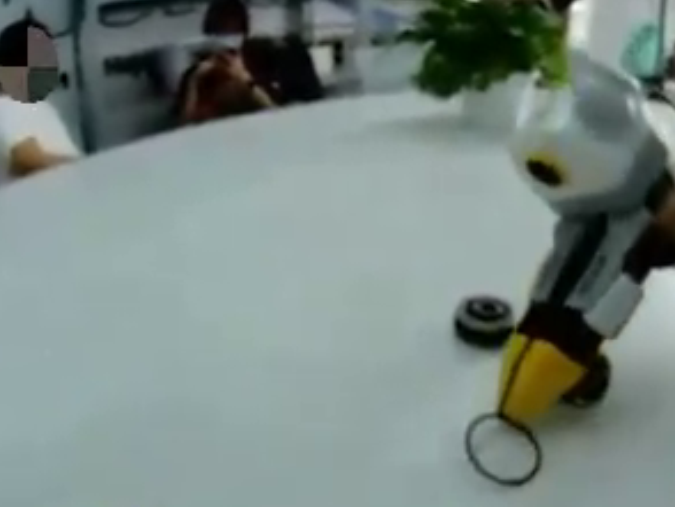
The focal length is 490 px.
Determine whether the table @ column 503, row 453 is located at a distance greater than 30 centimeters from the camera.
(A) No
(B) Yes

A

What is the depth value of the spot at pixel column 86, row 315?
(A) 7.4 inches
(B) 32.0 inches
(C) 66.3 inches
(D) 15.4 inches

D

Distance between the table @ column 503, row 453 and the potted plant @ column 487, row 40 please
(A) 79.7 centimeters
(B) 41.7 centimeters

A

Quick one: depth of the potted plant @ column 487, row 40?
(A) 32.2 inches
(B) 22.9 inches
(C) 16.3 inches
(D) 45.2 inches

A

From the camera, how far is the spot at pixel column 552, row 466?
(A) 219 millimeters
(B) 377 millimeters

A

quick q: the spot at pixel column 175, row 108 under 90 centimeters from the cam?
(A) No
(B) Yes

A

